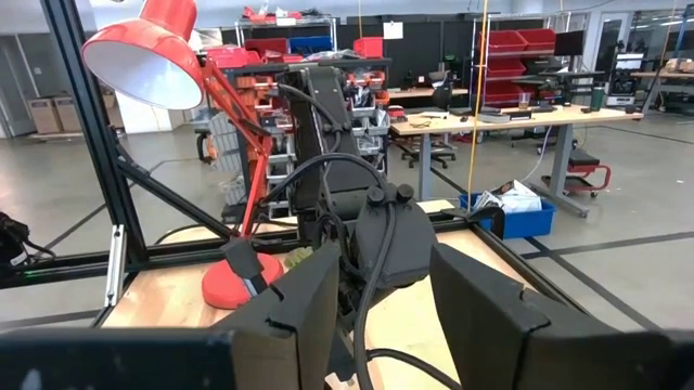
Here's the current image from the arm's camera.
pixel (97, 235) depth from viewpoint (m) ... 2.7
pixel (162, 254) distance from viewpoint (m) ... 0.7
estimated depth of pixel (667, 153) (m) ... 4.1
front-most of pixel (272, 90), pixel (202, 100) ... pixel (202, 100)
pixel (562, 239) distance from viewpoint (m) ... 2.4
pixel (562, 239) to pixel (162, 254) straight line (m) ... 2.5
